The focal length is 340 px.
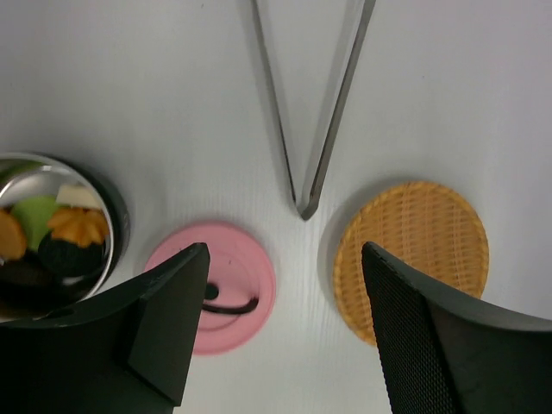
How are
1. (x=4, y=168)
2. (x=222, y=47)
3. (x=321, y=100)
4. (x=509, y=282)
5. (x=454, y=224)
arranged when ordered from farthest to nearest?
(x=509, y=282), (x=454, y=224), (x=321, y=100), (x=222, y=47), (x=4, y=168)

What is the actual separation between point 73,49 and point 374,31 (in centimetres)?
27.0

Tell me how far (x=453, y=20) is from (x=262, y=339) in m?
0.378

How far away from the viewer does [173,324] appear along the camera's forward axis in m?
0.106

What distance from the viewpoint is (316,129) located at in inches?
12.76

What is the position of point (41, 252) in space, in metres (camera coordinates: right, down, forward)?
(-0.188, 0.035, 0.263)

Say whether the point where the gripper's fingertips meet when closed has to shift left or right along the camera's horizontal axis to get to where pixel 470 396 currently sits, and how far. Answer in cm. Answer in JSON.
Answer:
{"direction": "right", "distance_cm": 3.6}

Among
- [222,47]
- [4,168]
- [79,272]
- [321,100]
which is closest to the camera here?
[4,168]

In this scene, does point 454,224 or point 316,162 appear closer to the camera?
point 316,162

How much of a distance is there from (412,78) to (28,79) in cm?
34.6

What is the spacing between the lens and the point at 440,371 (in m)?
0.074

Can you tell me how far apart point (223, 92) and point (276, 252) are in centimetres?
15.6

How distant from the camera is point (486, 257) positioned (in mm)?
355

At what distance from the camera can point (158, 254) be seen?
0.287 meters

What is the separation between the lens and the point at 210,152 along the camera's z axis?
305 millimetres

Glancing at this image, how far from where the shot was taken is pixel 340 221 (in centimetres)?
33.9

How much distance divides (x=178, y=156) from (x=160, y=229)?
0.068 meters

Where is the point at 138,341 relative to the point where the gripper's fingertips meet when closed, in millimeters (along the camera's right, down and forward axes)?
(-36, 13, -68)

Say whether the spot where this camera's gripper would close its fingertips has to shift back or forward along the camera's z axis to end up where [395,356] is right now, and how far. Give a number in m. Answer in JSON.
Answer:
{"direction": "back", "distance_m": 0.044}

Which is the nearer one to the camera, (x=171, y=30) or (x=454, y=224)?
(x=171, y=30)

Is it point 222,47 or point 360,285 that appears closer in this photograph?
point 222,47

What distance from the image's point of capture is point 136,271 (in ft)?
0.992

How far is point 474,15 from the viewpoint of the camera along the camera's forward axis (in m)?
0.347

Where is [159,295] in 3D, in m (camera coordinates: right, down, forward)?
(-0.034, 0.025, 0.094)

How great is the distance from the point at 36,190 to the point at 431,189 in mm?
351

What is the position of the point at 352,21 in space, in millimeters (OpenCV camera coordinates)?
(69, -178, 320)

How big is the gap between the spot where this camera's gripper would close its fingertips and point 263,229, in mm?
175
